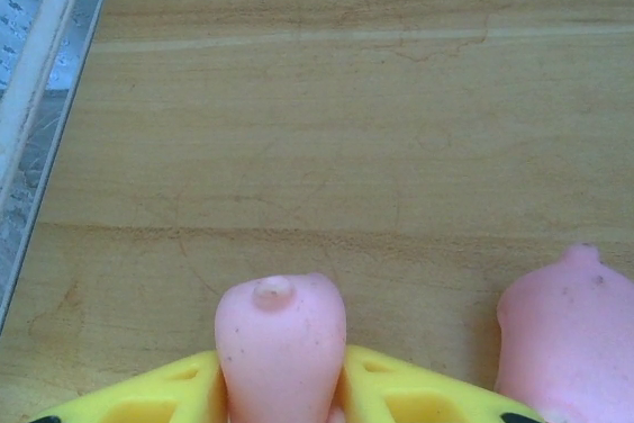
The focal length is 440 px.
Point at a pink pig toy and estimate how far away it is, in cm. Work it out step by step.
Location: (280, 325)
Endpoints: (223, 372), (340, 372)
Apparent size = 340 - 223 = 117 px
Actual size ~ 2.2 cm
Depth = focal length * actual size / apparent size = 440 * 2.2 / 117 = 8.3 cm
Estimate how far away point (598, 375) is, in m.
0.08
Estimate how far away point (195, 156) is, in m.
0.14
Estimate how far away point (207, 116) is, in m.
0.14
